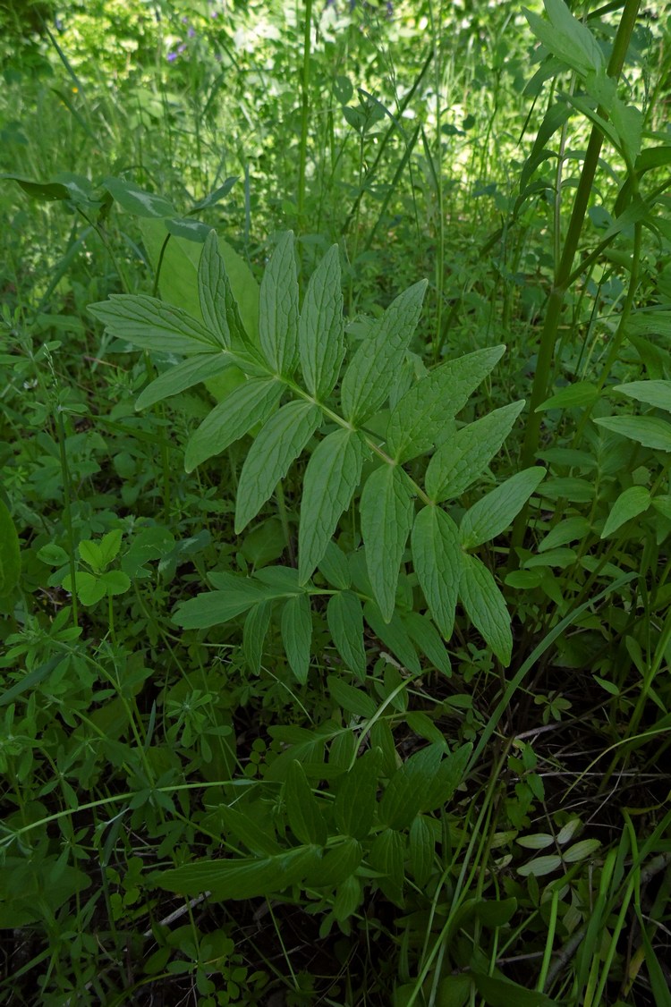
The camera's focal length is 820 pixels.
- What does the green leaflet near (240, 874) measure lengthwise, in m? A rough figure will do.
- 0.06 m
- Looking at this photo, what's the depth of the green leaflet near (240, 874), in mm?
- 296 mm
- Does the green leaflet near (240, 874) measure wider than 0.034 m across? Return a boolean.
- false
